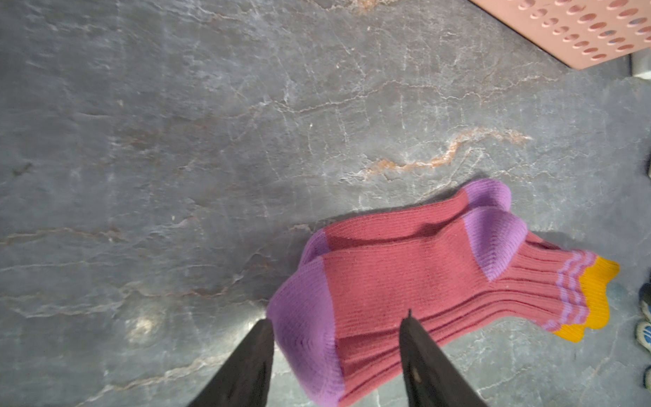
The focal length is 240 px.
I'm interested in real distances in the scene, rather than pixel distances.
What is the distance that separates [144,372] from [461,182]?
0.731 ft

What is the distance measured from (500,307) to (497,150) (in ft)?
0.396

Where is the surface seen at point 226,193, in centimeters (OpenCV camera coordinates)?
(-5.2, -0.5, 12.6)

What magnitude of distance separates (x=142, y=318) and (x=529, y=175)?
0.984 feet

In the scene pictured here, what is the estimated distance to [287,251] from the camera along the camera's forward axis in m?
0.138

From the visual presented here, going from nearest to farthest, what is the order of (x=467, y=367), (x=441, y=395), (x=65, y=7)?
(x=441, y=395) → (x=65, y=7) → (x=467, y=367)

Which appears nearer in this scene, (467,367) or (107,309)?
(107,309)

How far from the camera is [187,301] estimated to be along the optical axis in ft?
0.401

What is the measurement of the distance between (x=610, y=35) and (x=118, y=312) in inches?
14.62

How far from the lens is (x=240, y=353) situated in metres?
0.075

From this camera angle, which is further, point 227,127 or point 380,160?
point 380,160

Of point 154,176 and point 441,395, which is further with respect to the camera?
point 154,176

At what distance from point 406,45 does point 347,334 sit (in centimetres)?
17.7

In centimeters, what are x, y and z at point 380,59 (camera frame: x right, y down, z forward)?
(3.7, -8.9, 15.5)

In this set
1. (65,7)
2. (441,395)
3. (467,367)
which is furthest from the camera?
(467,367)

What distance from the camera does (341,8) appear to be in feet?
0.473

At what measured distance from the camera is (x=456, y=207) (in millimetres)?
171

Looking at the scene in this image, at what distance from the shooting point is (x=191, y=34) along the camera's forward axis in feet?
0.388

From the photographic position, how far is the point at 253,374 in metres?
0.076

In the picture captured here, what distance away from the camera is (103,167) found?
109 mm

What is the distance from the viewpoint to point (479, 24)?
184 millimetres

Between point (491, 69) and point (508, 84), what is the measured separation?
2.3 cm

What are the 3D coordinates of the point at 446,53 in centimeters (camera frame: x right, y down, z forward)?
(9.1, -10.5, 17.3)
